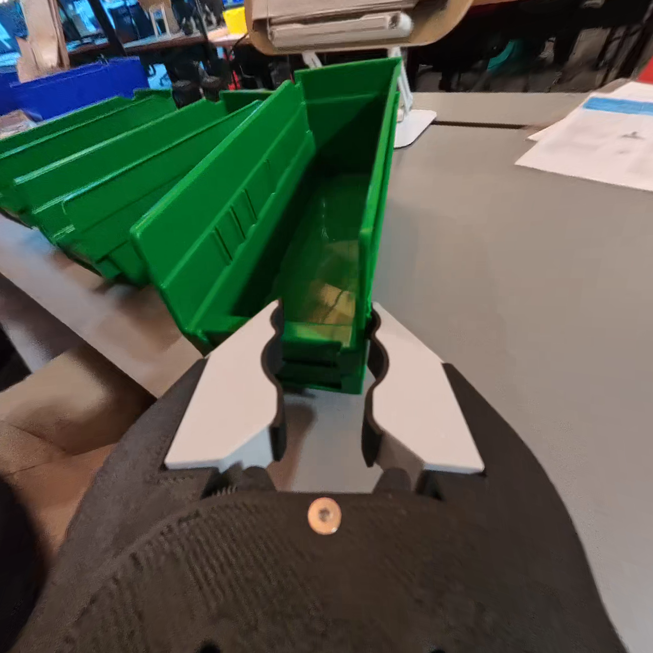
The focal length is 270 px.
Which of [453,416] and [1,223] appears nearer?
[453,416]

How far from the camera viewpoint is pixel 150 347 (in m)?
0.25

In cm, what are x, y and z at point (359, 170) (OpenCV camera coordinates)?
(4.0, -19.1, 33.7)

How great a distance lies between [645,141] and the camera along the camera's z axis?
350mm

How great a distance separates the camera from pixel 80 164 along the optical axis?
287mm

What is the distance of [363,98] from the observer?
27.8 centimetres

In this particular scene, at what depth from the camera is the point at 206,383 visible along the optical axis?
8.3cm

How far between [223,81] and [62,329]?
0.78 m

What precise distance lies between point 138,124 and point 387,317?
53.6 cm

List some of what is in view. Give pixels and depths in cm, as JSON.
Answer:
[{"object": "nested bins", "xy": [328, 229], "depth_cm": 28.8}, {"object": "table", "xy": [495, 282], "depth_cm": 24.2}]

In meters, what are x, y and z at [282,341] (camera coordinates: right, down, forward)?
(-0.022, 0.008, 0.136)

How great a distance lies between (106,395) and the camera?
34.9cm

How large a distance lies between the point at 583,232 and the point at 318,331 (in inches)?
11.80

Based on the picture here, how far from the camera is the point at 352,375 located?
14.8 centimetres

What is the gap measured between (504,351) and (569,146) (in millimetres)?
367

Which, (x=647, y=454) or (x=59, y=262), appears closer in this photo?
(x=647, y=454)

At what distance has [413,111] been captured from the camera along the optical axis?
51.6 centimetres

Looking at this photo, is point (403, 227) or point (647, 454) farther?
point (403, 227)
